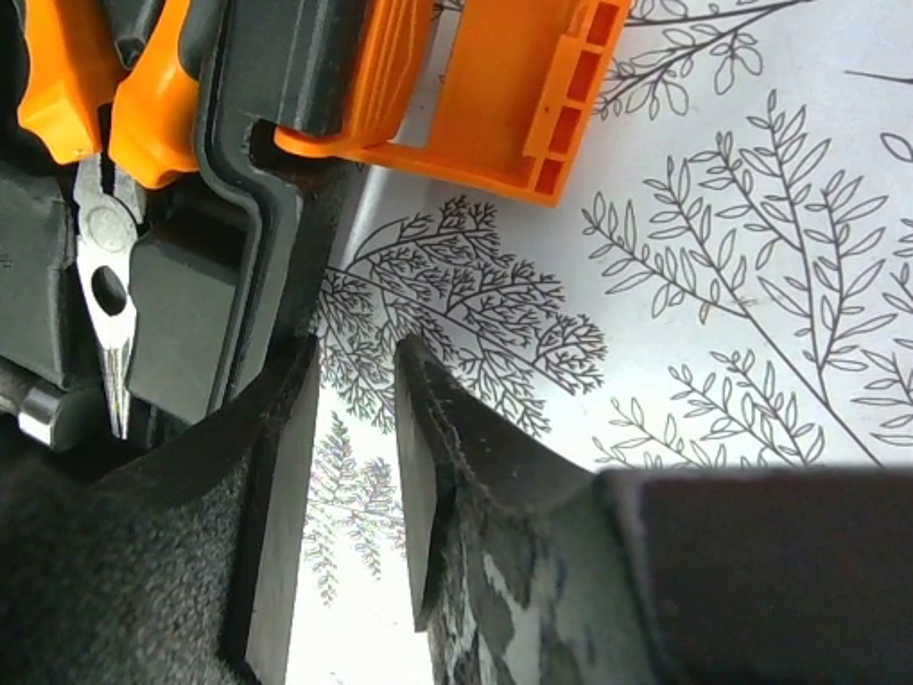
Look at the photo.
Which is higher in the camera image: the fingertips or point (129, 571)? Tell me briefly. In the camera image, the fingertips appear higher than point (129, 571).
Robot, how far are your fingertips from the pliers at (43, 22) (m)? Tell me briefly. 0.087 metres away.
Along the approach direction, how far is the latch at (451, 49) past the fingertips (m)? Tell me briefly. Approximately 0.026 metres.
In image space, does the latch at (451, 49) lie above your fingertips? Yes.
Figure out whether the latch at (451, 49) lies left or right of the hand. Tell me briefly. Right for the latch at (451, 49).
